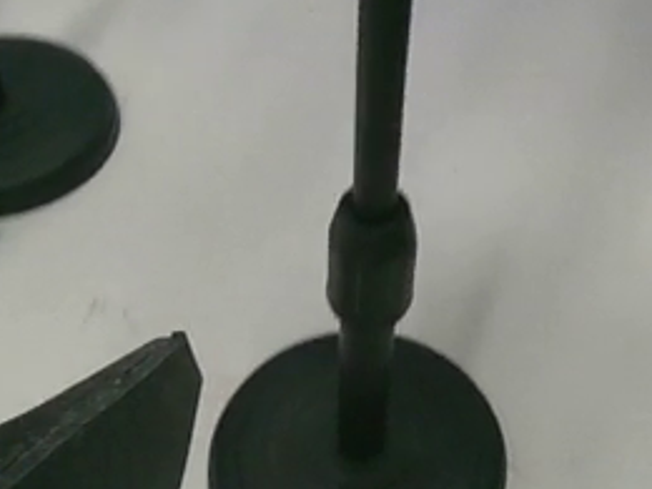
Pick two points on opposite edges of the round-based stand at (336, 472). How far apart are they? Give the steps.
Actual size ≈ 10.8 cm
Edge pixels: (209, 472), (505, 472)
Size in pixels = 505 - 209 = 296 px
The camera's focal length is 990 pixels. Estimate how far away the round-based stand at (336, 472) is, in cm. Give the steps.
Distance = focal length × actual size / size in pixels = 990 × 10.8 / 296 = 36.1 cm
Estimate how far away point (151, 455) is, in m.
0.131
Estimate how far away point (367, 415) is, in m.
0.326
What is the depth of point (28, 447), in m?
0.101
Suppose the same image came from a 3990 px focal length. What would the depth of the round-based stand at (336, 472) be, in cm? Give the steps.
Distance = focal length × actual size / size in pixels = 3990 × 10.8 / 296 = 145.6 cm
